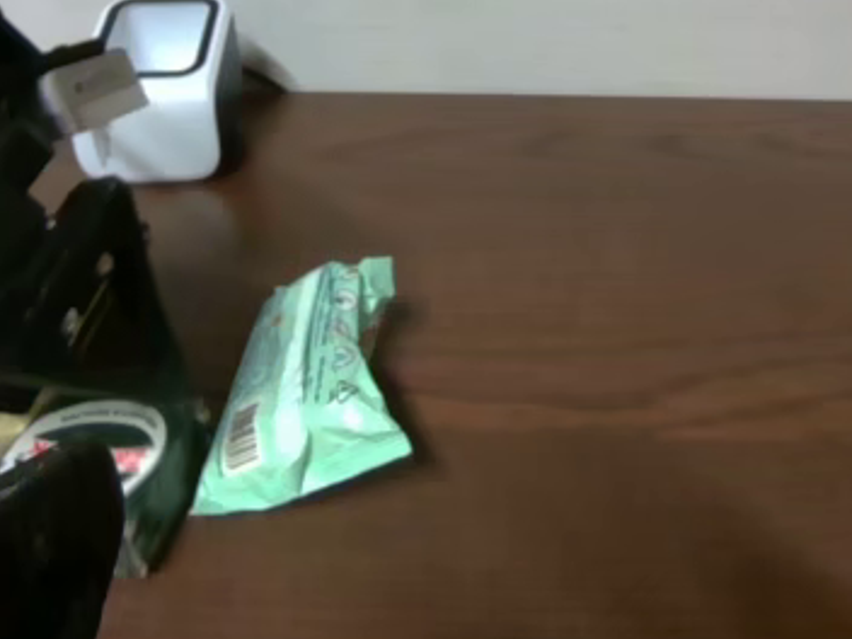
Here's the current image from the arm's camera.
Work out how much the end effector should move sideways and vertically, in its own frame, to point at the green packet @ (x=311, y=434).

It's 2.8 inches to the left and 4.5 inches down in the gripper's frame.

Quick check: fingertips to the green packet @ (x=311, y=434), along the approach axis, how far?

5.9 inches along the approach axis.

